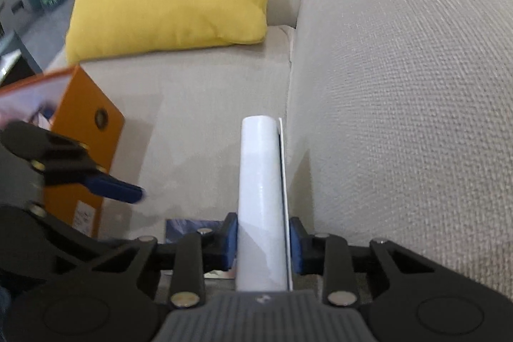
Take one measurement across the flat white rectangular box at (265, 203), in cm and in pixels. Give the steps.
Real size ~ 2.5 cm
Endpoints: (238, 203), (286, 203)
Size in the image = 286 - 238 = 48 px
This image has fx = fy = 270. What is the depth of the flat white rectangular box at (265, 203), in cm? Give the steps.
Depth = focal length * real size / size in the image = 270 * 2.5 / 48 = 14.1 cm
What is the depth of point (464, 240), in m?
0.07
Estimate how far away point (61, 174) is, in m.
0.14
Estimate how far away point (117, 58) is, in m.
0.41
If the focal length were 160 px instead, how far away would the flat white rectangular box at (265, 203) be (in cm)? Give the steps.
Depth = focal length * real size / size in the image = 160 * 2.5 / 48 = 8.3 cm
